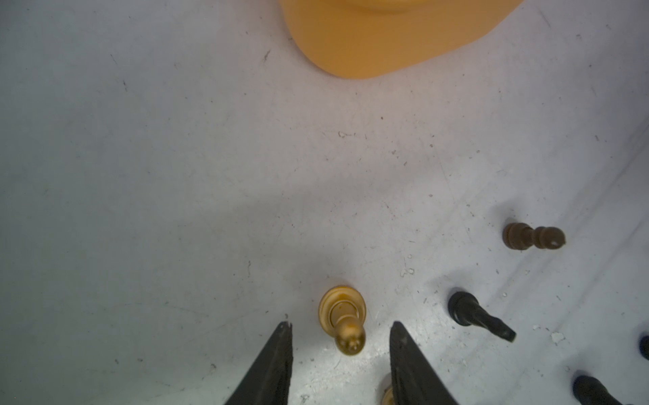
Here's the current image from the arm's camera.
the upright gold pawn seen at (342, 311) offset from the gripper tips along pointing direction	13mm
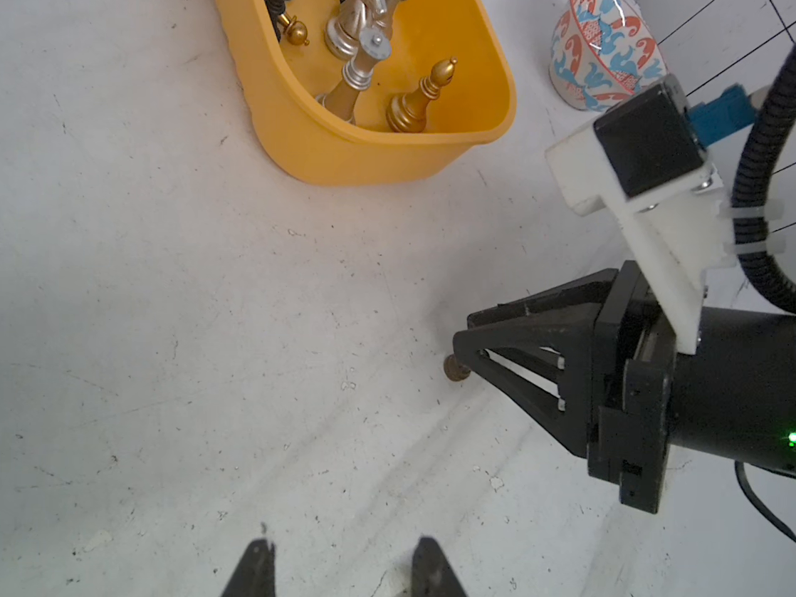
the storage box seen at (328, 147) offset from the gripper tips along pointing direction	178mm
